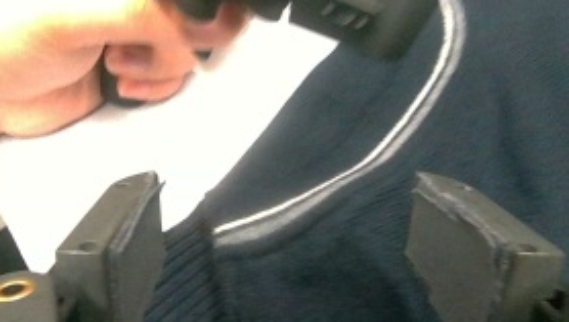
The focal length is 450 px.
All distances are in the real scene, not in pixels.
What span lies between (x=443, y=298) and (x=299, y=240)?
0.070 metres

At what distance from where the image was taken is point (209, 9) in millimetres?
141

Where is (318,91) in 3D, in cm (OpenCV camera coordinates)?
(1.5, -3.2, 21.0)

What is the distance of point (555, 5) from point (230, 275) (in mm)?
219

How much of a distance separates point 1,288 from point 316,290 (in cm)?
9.8

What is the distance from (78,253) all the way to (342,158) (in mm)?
127

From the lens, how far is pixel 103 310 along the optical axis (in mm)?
70

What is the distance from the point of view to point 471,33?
23.3cm

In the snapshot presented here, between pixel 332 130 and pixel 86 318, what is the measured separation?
138 millimetres

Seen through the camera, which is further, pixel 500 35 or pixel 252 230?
pixel 500 35

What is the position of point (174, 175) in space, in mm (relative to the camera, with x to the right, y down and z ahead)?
(-46, 6, 182)

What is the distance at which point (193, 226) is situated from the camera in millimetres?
155

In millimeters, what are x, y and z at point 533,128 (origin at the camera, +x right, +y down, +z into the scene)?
(98, -13, 185)

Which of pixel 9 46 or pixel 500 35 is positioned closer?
pixel 9 46

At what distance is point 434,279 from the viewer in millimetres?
94

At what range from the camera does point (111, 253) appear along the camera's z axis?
7.0 cm

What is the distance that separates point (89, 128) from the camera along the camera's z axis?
205 mm

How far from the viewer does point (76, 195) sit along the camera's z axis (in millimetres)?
178

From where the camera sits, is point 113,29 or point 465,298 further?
point 113,29

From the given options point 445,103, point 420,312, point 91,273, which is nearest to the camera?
point 91,273

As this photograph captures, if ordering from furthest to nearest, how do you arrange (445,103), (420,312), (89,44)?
1. (445,103)
2. (89,44)
3. (420,312)

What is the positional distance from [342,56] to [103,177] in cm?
12.8

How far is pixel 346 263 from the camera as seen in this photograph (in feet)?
0.486
